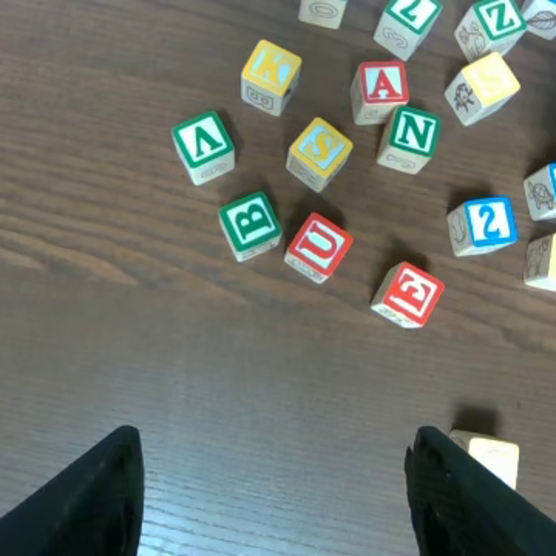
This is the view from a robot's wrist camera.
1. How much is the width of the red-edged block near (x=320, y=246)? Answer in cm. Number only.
3.0
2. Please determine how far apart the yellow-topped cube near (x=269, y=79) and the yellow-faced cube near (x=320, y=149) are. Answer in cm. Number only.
5.5
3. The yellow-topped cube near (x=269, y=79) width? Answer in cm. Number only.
3.4
